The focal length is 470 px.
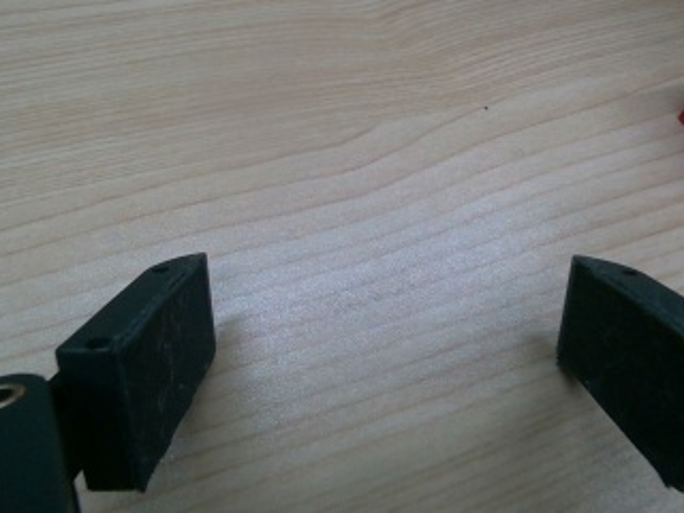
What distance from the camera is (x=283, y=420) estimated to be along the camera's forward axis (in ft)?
0.32

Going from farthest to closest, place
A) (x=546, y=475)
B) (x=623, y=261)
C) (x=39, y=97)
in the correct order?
1. (x=39, y=97)
2. (x=623, y=261)
3. (x=546, y=475)

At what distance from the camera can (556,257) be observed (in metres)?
0.12

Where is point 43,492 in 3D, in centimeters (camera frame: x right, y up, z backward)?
(-2.8, -2.2, -4.3)

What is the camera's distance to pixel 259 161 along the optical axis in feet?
0.42

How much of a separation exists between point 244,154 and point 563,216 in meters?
0.09

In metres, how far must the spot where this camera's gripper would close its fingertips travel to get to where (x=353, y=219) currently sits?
0.02

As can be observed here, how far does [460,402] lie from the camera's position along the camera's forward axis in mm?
98

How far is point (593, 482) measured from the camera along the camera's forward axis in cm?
9.1

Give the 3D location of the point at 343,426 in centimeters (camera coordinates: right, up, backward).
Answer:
(0.0, -3.5, -9.6)

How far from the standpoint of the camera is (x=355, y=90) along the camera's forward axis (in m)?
0.14

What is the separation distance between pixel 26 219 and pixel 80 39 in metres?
0.07

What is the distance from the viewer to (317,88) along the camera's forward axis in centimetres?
14.2

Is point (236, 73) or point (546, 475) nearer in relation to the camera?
point (546, 475)

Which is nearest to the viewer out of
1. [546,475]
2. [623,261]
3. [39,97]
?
[546,475]

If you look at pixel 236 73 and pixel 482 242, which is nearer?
pixel 482 242

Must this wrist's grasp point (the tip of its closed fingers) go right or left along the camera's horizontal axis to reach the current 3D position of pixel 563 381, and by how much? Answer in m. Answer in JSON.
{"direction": "right", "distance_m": 0.038}

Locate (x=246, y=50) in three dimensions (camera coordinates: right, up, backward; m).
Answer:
(-0.031, 0.067, -0.150)

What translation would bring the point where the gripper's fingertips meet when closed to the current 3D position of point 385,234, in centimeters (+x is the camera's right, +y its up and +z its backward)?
(0.1, 1.3, -0.4)

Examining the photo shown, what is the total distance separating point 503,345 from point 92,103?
13.4 cm

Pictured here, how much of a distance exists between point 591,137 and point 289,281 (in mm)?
96

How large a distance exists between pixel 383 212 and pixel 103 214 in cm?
7.3

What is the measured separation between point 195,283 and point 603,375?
0.233 ft

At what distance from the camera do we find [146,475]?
0.207 ft

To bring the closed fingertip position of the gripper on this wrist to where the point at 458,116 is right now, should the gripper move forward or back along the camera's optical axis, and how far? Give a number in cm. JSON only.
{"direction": "forward", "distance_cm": 2.3}

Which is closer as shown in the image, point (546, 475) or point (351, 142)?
point (546, 475)

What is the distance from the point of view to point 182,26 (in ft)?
0.51
